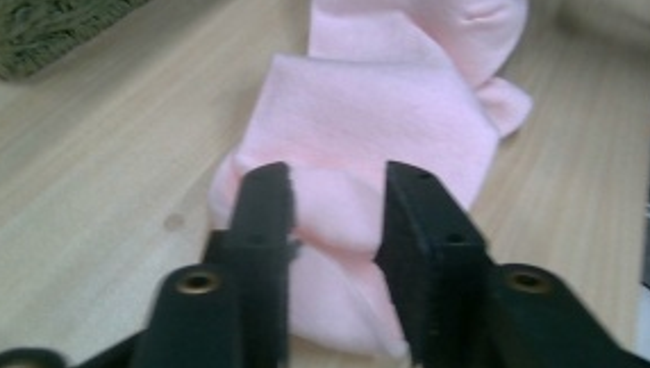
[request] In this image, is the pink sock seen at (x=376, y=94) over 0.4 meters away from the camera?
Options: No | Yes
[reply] No
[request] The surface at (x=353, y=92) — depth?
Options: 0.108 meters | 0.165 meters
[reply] 0.165 meters
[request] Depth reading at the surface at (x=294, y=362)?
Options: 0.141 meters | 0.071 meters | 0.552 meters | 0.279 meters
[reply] 0.141 meters
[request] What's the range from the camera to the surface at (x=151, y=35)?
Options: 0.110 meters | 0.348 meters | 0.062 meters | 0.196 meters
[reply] 0.196 meters
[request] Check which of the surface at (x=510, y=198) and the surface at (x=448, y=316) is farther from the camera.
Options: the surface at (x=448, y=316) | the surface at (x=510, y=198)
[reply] the surface at (x=510, y=198)
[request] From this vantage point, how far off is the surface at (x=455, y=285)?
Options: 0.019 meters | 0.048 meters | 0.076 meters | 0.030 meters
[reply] 0.076 meters
